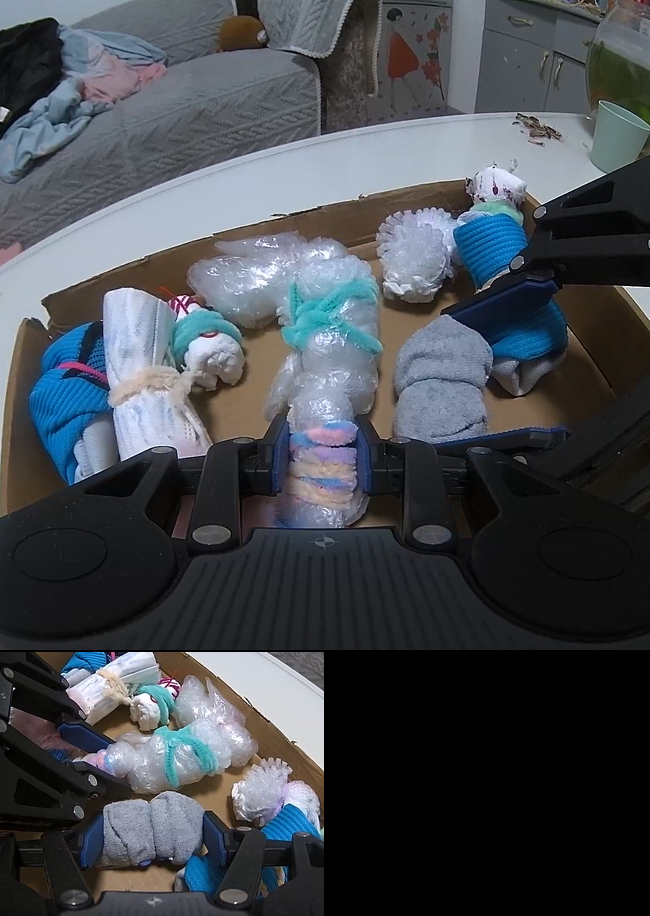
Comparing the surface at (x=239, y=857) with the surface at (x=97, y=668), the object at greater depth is the surface at (x=97, y=668).
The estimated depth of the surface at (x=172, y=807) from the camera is 13.8 centimetres.
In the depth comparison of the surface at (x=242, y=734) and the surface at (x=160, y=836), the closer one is the surface at (x=160, y=836).
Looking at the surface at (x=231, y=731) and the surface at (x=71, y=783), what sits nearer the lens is the surface at (x=71, y=783).
